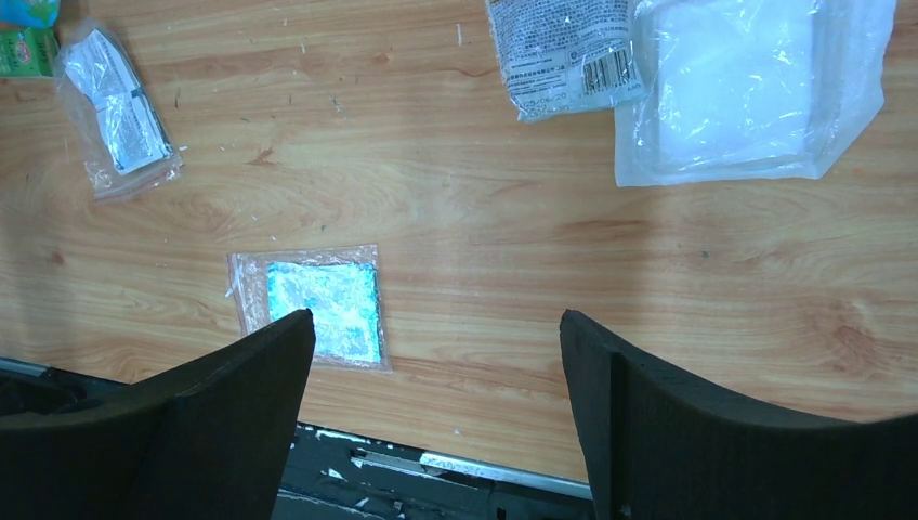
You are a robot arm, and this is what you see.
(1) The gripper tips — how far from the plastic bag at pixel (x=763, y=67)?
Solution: Approximately 7.1 inches.
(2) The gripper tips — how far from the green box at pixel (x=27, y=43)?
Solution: Approximately 16.6 inches.
